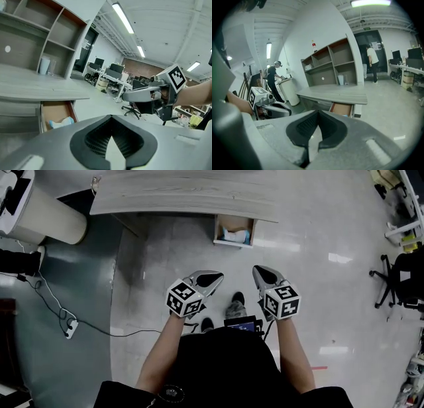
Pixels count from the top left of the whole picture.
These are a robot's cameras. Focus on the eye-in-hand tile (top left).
The drawer near (56, 113) closer than 20 centimetres to the lens? Return a boolean. -> false
depth of the surface at (111, 101)
I need it in centimetres. Digits only. -> 249
The surface at (102, 43) or the surface at (170, 23): which one is nearer the camera? -> surface at (170, 23)
Is the surface at (108, 53) more distant from the camera than 300 centimetres? Return a boolean. -> true
